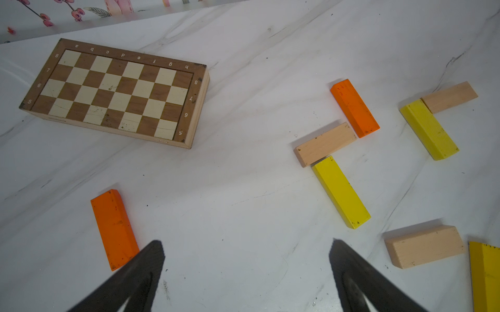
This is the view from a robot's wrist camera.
(1) Find the true width of the yellow plank at (353, 211). In inches, please. Leave out the unit.
Solution: 1.3
(2) Estimate the chequered board at (120, 94)'s real width, not how big it looks in the image. In inches, please. Leave out the unit.
Solution: 4.0
(3) how long is the chequered board at (120, 94) actually, not in the image
In inches, please. Leave out the unit.
Solution: 8.0
